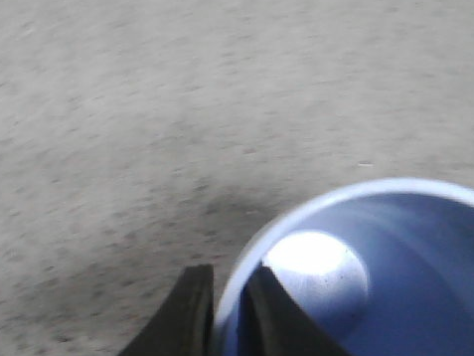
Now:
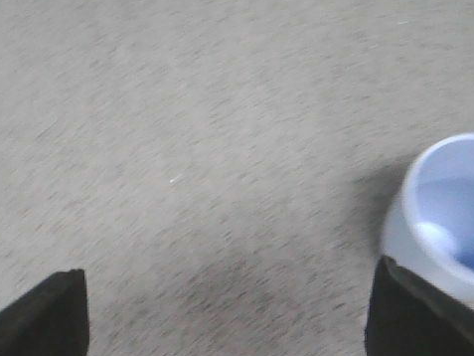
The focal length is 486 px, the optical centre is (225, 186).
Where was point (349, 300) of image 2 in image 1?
hidden
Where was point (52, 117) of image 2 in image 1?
out of view
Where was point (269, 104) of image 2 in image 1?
[297, 57]
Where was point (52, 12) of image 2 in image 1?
out of view
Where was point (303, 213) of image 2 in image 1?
hidden
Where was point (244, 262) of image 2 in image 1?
hidden
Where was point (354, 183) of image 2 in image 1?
hidden
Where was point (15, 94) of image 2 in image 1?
out of view
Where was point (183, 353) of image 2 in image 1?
out of view
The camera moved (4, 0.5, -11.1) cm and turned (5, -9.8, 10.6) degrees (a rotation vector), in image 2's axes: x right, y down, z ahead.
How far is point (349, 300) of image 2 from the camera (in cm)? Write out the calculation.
Match in image 1: hidden, so can't triangulate
Estimated depth ~ 32.3 cm
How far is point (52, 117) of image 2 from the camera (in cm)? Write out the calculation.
Match in image 1: out of view, so can't triangulate
Estimated depth ~ 38.4 cm
